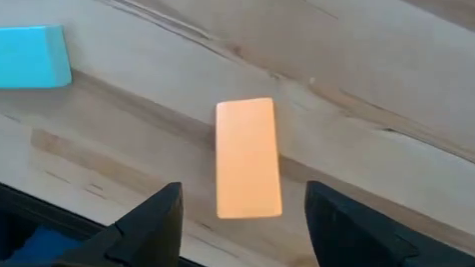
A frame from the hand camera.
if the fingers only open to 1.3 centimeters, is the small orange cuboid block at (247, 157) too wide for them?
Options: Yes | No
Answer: Yes
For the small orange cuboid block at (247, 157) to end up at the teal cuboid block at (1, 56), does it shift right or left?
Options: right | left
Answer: left
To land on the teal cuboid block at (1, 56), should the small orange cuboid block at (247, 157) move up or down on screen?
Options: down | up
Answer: up
